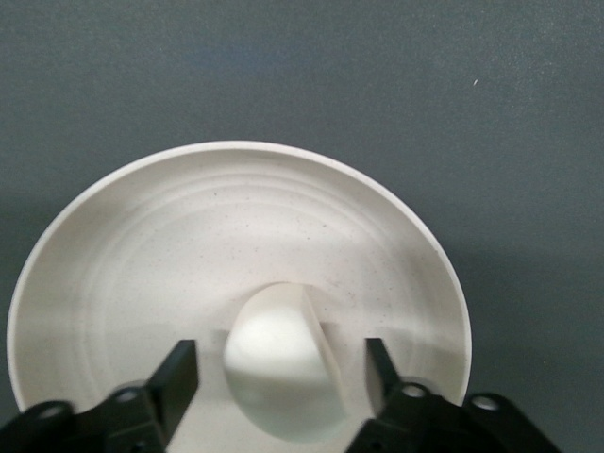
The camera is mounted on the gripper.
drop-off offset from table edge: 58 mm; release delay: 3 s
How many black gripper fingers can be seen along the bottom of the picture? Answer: Two fingers.
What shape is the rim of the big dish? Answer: The rim is round, with its lower part cut off by the edge of the photo.
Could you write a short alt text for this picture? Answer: A robot gripper hovers over a smooth white object resting in a pale round dish on a dark grey surface.
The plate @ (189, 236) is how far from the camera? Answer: 164 mm
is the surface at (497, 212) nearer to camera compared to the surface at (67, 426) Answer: no
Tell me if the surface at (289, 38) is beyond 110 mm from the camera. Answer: yes
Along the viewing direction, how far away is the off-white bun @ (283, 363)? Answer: 146 mm
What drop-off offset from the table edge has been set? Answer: The drop-off offset from the table edge is 58 mm.
